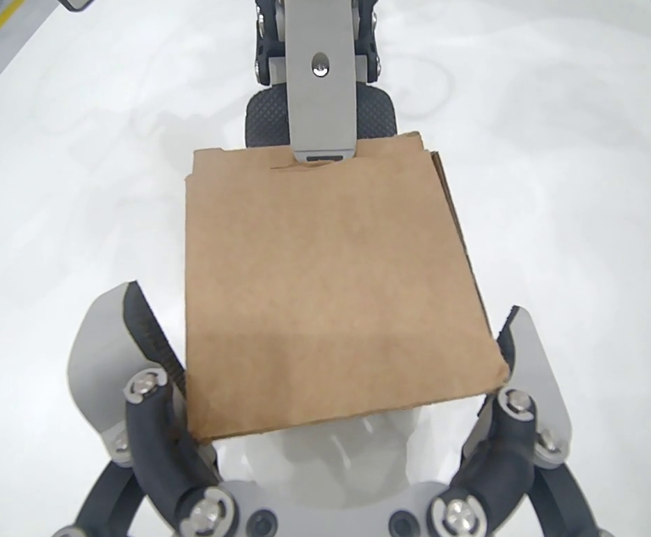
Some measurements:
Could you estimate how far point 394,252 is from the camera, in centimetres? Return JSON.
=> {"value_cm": 10.4}
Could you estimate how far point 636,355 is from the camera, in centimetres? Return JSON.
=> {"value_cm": 16.0}
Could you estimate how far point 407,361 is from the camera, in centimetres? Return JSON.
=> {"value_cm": 8.5}
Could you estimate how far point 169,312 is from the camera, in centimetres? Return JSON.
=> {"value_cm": 17.7}
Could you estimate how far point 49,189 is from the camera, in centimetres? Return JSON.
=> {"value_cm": 21.7}
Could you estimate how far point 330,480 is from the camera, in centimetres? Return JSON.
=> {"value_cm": 13.9}
